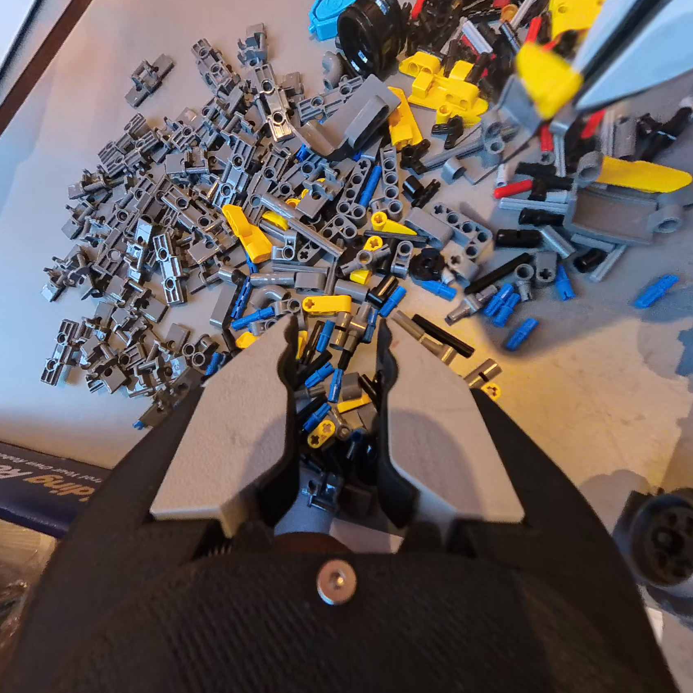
How far does the grey tabletop at (585, 405) lie from the point of view of this shot in meters? Leave out the unit.
=> 0.139
Compute the depth of the blue pins at (321, 373) in camera coordinates. Answer in meters. Leave out the unit.
=> 0.157
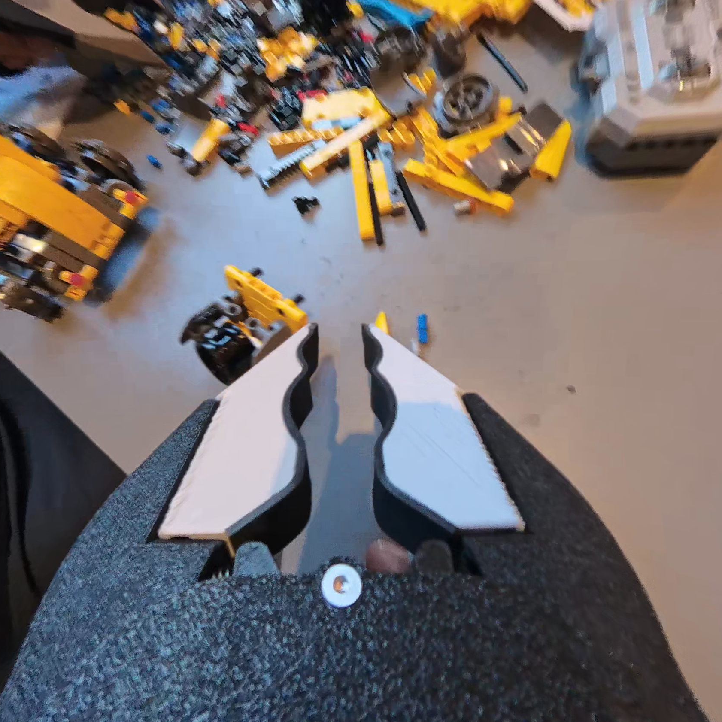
How far does the grey block at (668, 77) lie from the point of view of this shot in meters? Leave out the unit.
=> 0.177
Compute the depth of the spot at pixel (173, 478) in camera coordinates. Answer in meters. Leave out the unit.
=> 0.070
